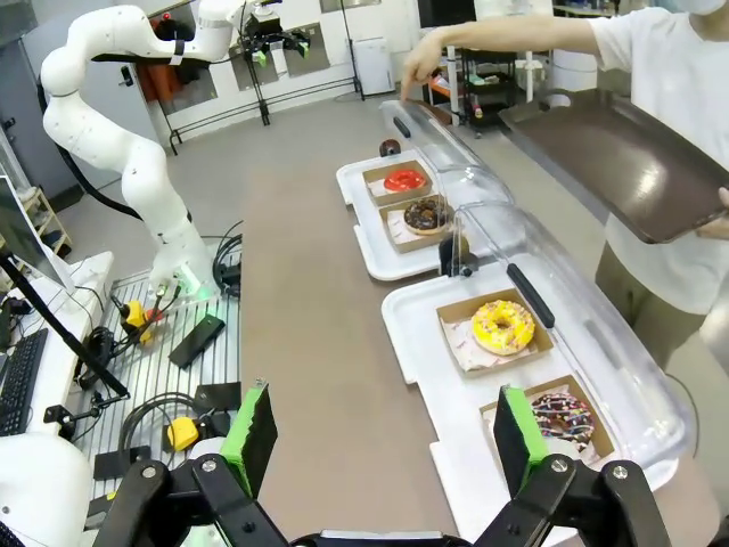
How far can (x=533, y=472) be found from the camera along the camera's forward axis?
0.296 ft

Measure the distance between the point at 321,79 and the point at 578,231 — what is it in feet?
9.868

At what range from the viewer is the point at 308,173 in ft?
3.636

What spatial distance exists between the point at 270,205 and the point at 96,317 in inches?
23.38

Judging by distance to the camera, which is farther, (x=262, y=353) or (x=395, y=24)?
(x=395, y=24)

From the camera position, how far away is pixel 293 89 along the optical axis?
12.686 ft

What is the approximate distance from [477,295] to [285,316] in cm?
33.7

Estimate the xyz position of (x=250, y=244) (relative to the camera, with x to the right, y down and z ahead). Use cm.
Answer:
(-26.1, -8.6, 91.2)

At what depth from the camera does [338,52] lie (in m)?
3.709

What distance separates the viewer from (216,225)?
255.4 centimetres

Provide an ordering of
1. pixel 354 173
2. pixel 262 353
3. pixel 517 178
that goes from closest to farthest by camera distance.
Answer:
1. pixel 262 353
2. pixel 354 173
3. pixel 517 178

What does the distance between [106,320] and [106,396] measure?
0.292 metres

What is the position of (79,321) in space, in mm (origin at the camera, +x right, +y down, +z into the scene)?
(-786, 108, 946)

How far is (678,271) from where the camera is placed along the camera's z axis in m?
0.570

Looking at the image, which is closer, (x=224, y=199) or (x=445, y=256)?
(x=445, y=256)

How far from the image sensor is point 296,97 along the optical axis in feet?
12.869

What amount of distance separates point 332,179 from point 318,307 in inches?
17.74

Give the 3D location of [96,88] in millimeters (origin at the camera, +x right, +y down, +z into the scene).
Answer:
(-2468, -1782, 2931)

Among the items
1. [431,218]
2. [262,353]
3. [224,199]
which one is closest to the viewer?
[262,353]

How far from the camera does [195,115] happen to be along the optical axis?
150.32 inches

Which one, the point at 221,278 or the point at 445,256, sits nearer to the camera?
the point at 445,256

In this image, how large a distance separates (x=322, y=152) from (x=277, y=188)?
6.855 feet

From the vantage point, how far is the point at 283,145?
3285 millimetres
